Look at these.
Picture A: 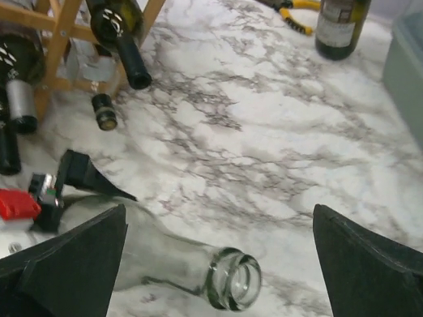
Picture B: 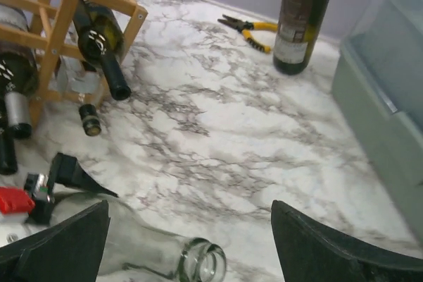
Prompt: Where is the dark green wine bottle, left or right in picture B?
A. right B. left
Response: B

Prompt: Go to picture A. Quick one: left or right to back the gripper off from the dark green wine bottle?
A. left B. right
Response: B

